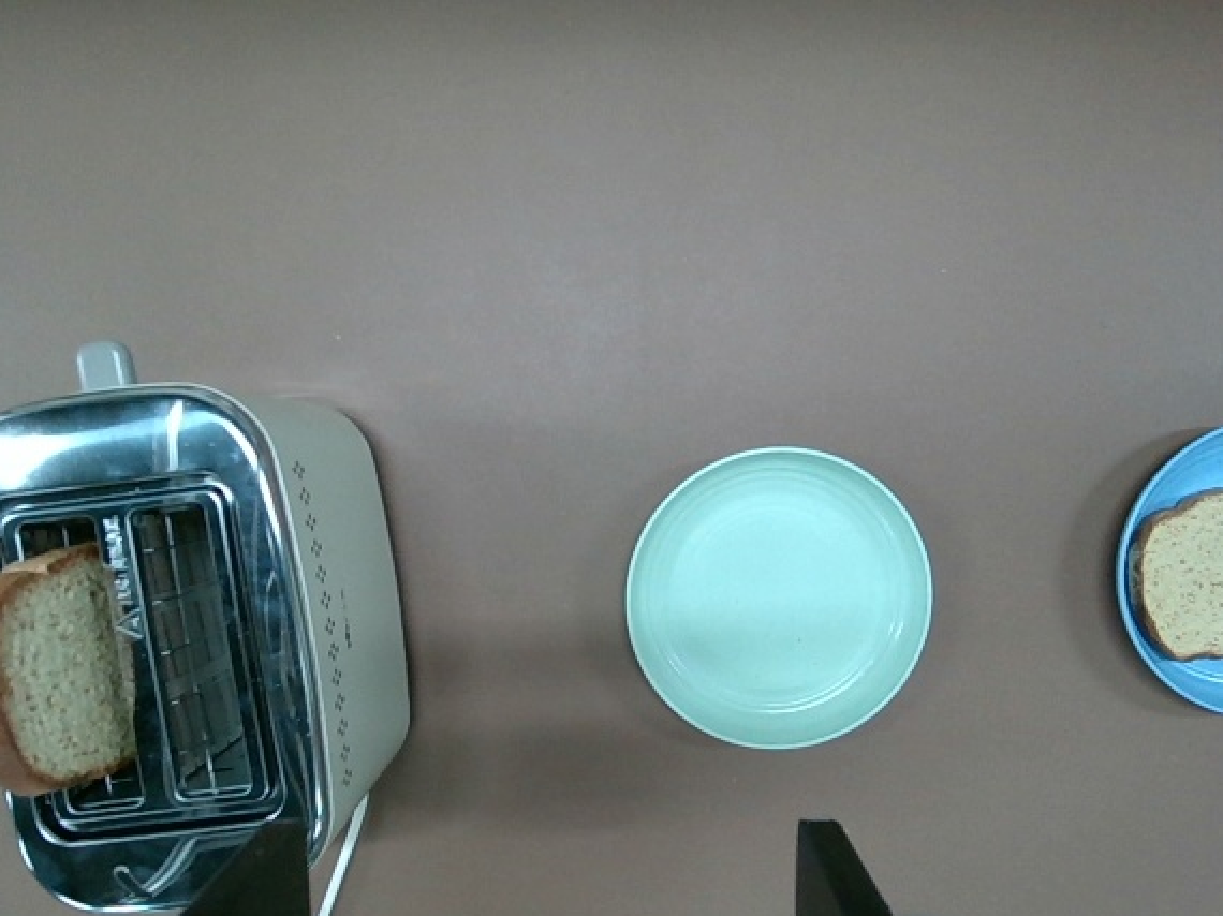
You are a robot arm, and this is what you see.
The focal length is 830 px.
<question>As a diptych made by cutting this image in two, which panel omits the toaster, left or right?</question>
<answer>Right.</answer>
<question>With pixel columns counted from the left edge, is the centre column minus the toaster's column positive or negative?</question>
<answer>Positive.</answer>
